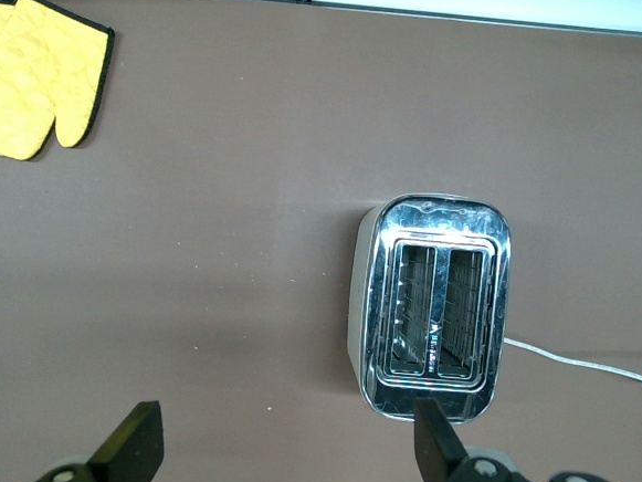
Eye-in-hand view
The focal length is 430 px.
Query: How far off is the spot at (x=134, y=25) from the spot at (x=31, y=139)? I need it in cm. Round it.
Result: 22 centimetres
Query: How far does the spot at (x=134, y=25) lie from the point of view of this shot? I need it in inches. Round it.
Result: 25 inches
